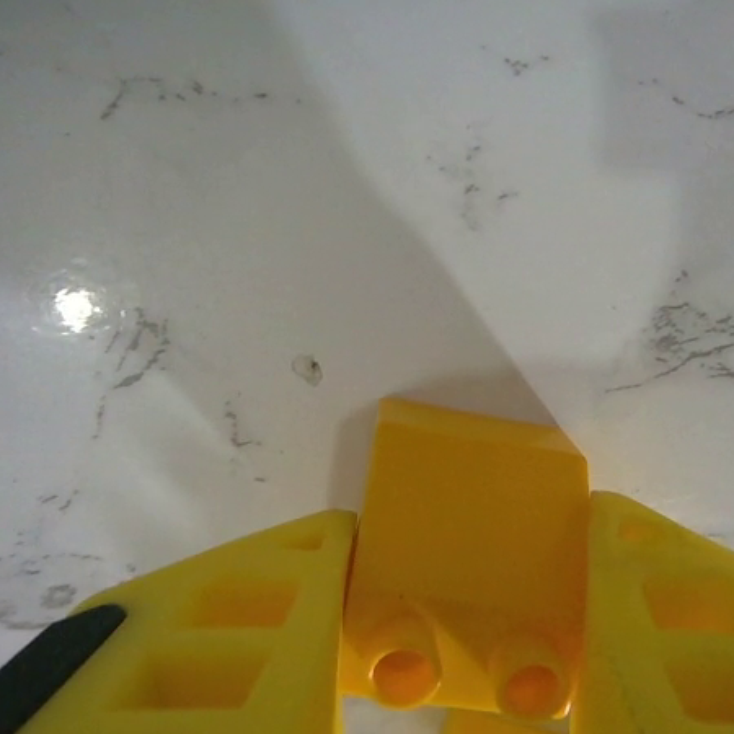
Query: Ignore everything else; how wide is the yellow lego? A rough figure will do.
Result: My estimate is 0.03 metres.
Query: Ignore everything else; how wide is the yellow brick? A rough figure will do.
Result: My estimate is 0.03 metres.
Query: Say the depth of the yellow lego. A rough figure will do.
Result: Estimated at 0.09 metres.
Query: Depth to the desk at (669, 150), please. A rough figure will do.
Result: Depth: 0.10 metres.
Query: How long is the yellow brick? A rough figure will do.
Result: Roughly 0.04 metres.
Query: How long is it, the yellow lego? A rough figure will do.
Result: 0.04 metres end to end.
